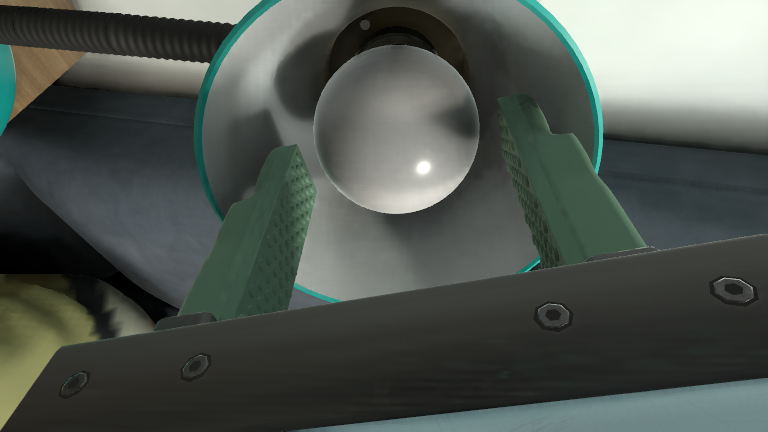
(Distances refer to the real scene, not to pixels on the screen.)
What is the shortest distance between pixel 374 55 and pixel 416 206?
0.156ft

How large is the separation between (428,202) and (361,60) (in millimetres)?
48

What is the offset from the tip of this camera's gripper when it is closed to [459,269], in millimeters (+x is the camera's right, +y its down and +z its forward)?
(22, 42, 16)

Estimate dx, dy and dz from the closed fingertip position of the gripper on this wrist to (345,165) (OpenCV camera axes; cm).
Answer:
(-1.7, 0.7, -1.5)

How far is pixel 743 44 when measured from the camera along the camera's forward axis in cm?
22.9

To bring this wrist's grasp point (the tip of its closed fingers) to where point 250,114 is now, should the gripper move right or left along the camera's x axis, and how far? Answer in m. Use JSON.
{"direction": "left", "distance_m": 0.048}

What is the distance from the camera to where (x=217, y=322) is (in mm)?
73

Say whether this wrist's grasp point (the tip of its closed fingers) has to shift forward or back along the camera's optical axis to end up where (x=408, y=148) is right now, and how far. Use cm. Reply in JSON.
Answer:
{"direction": "back", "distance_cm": 2.2}

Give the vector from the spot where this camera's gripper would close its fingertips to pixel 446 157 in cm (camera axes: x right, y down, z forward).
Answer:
(1.3, 0.5, -1.7)

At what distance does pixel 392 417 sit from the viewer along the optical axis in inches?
2.13

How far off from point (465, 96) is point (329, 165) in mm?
46

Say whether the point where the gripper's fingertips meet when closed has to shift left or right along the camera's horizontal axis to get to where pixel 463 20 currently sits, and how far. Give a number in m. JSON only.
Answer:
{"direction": "right", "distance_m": 0.022}

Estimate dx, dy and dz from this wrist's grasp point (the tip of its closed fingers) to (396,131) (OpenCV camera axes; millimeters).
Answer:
(-2, -1, -23)

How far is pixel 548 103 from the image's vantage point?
140mm

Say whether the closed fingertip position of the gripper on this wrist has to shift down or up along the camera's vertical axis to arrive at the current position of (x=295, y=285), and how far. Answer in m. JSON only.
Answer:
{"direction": "down", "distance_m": 0.046}

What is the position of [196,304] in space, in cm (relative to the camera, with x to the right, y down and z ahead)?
(-4.0, 1.9, 9.8)

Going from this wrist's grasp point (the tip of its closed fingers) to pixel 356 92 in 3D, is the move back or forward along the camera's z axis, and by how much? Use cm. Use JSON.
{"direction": "back", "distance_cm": 2.0}

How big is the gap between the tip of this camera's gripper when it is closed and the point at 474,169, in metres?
0.045

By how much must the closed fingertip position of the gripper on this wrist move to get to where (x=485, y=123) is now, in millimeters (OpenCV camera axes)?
(34, -14, 29)

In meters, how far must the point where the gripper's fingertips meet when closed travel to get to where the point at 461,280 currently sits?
0.052
